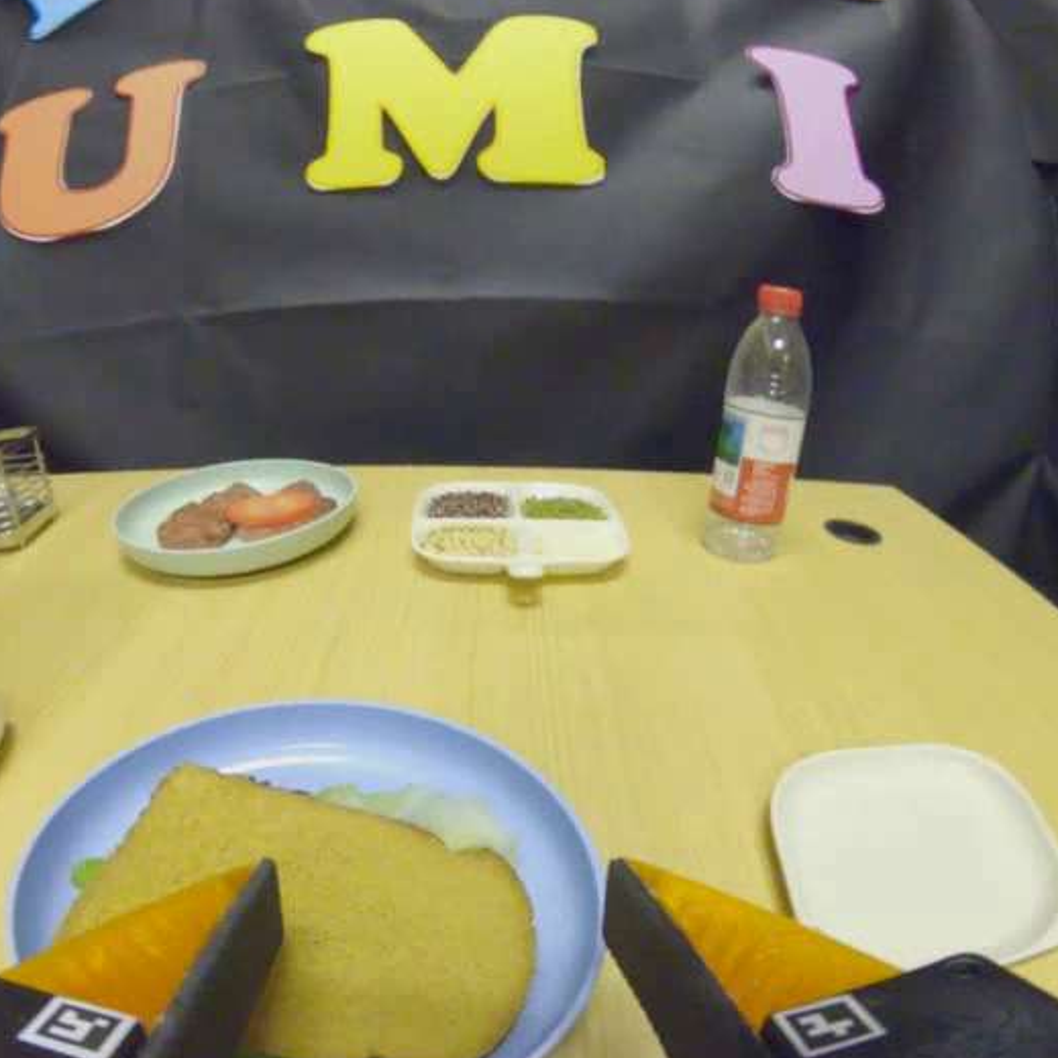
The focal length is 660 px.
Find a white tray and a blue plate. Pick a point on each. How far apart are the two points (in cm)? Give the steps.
White tray: at (557, 547), depth ≈ 47.2 cm
Blue plate: at (312, 747), depth ≈ 26.6 cm
Offset across the image ≈ 17.2 cm
Depth offset = 47.2 − 26.6 = 20.6 cm
Straight-line distance = √(offset across the image² + depth offset²) = √(17.2² + 20.6²) = 26.8 cm
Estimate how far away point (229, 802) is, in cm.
18.2
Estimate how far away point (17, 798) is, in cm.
23.6
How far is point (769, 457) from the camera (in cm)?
43.0
